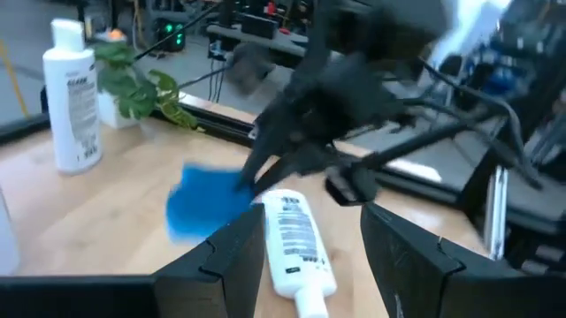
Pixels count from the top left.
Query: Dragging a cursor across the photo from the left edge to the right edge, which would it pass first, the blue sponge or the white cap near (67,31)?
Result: the white cap
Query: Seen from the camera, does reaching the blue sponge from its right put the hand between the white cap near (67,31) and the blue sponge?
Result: no
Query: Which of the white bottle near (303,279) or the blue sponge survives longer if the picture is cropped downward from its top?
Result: the white bottle
